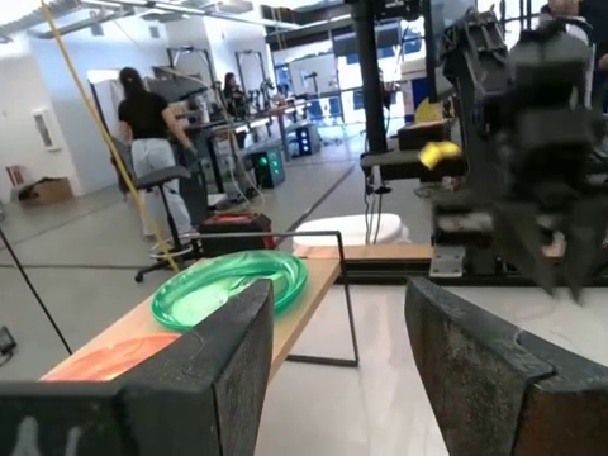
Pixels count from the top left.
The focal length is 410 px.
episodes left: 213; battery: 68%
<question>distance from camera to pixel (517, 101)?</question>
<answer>1.2ft.</answer>
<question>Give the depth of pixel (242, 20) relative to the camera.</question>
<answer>15.4ft.</answer>
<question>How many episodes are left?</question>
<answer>There are 213 episodes left.</answer>
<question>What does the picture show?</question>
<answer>A gripper's two dark jaws face a wooden surface holding a green plate and part of an orange one, with robot equipment and people in a workshop-like room behind.</answer>
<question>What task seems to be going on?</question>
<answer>Possibly handling or sorting plates</answer>
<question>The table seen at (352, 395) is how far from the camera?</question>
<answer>1.5ft.</answer>
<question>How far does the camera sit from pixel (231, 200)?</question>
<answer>13.1ft.</answer>
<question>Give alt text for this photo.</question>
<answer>Gripper view of colourful plates on a wooden surface in a robotics workspace.</answer>
